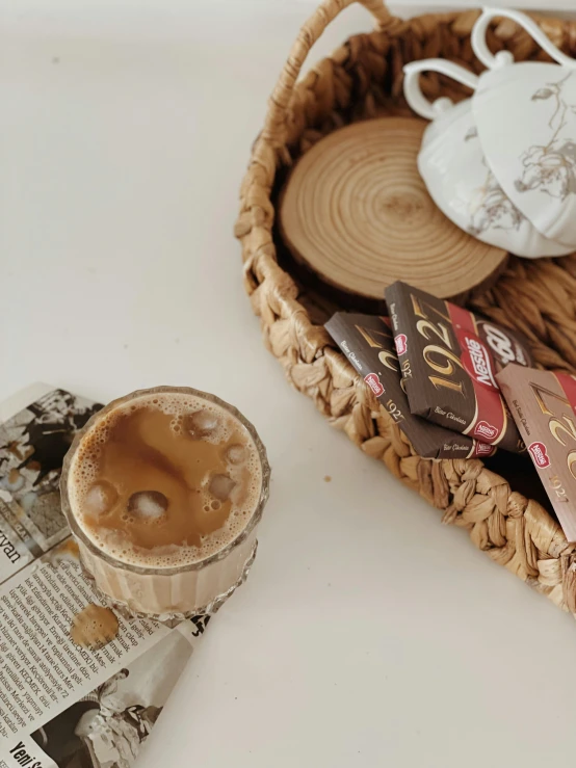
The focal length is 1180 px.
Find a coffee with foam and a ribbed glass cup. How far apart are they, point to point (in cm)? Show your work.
Coffee with foam: pixel (165, 480), depth ≈ 49.2 cm
Ribbed glass cup: pixel (177, 580), depth ≈ 48.2 cm
Difference in the image plane ≈ 4.1 cm
Depth difference = 49.2 − 48.2 = 1.0 cm
Distance = √(difference in the image plane² + depth difference²) = √(4.1² + 1.0²) = 4.2 cm
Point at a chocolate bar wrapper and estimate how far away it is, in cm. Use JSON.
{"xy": [454, 365], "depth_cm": 52.3}
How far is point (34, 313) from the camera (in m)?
0.606
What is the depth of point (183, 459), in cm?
49.8
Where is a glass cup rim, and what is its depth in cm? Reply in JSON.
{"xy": [177, 567], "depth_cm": 47.3}
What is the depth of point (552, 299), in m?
0.623
